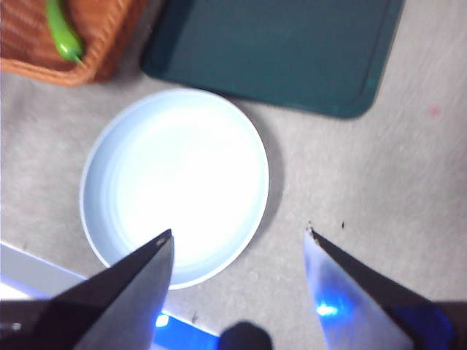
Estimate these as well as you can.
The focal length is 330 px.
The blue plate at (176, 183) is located 236 mm from the end effector's fingertips.
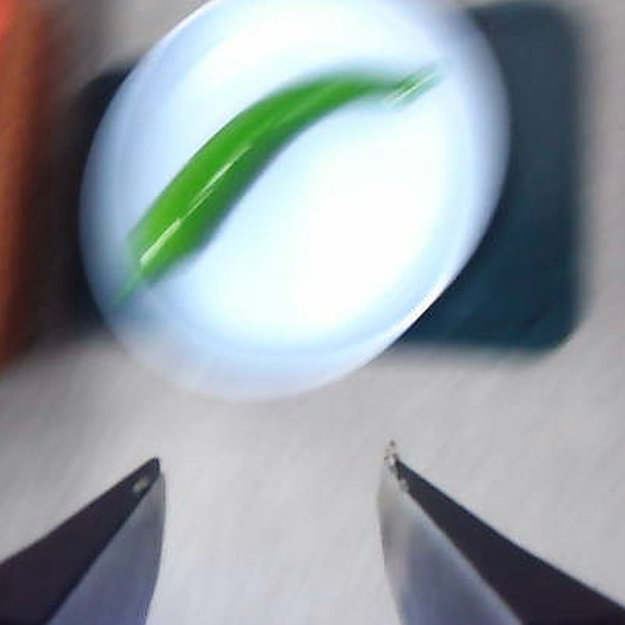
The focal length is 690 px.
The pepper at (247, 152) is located 237 mm from the end effector's fingertips.
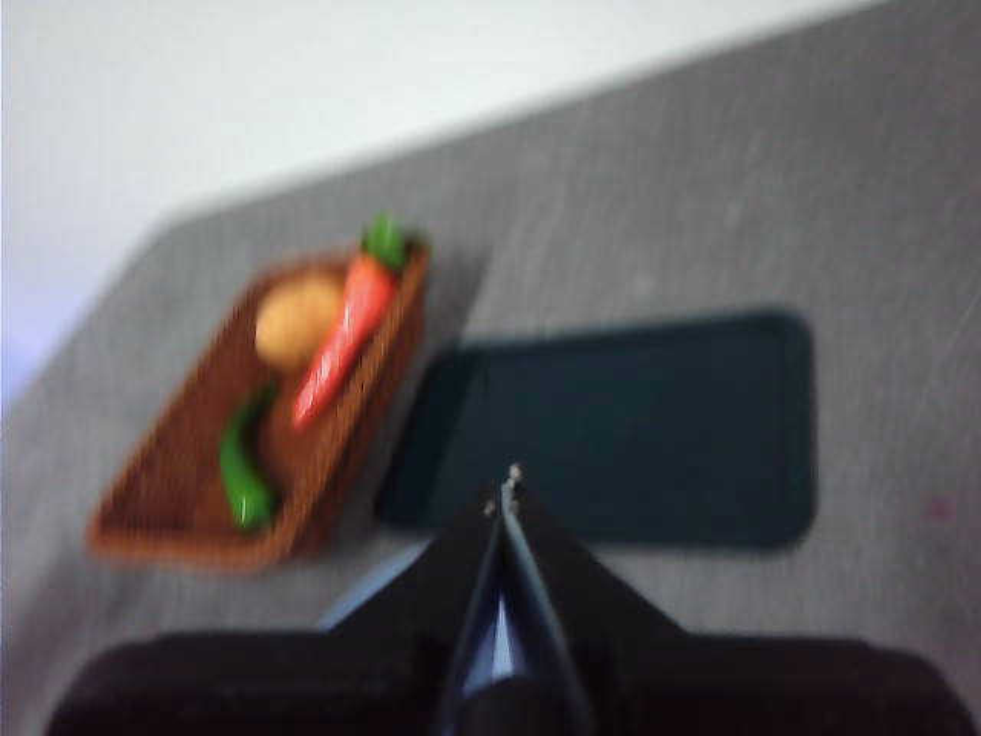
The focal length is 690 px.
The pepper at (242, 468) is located 422 mm from the end effector's fingertips.
